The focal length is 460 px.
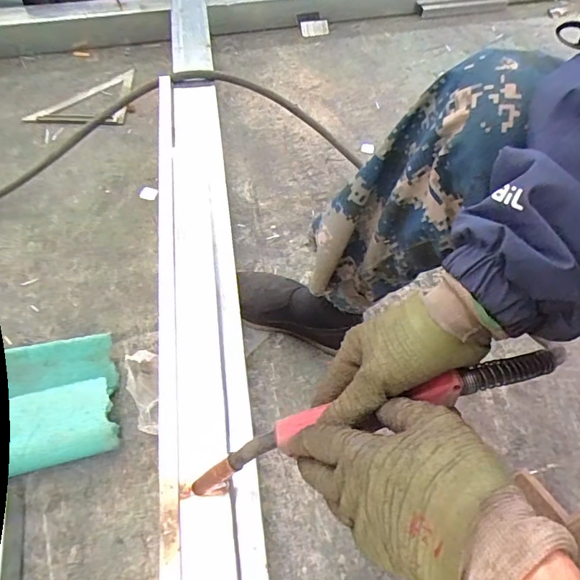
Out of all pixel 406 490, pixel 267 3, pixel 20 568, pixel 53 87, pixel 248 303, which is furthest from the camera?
pixel 267 3

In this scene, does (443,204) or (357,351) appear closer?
(357,351)

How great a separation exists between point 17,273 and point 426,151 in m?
0.696

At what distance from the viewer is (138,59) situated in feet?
3.663

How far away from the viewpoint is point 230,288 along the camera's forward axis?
0.747 meters

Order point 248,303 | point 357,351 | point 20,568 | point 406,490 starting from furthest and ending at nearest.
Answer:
point 248,303
point 20,568
point 357,351
point 406,490

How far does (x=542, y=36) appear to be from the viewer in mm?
1304

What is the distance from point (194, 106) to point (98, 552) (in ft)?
2.404

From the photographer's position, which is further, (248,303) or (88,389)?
(248,303)

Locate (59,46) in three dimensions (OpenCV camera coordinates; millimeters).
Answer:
(-541, -573, 1072)

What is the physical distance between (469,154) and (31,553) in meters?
0.666

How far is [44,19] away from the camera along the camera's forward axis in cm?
101.1

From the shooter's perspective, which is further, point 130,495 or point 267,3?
point 267,3

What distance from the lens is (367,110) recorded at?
1.099 m

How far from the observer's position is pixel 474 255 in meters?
0.312

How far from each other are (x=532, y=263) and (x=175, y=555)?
1.290 feet

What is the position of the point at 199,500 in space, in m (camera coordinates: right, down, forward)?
(-0.088, 0.204, 0.441)

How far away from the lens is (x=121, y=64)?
1.093 meters

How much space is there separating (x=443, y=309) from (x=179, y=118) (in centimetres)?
68.6

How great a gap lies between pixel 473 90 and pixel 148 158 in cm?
74.1

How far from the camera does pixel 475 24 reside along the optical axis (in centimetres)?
135.1

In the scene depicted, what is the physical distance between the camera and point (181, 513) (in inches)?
17.19

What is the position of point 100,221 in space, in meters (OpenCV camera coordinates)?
(-0.351, -0.127, 0.843)
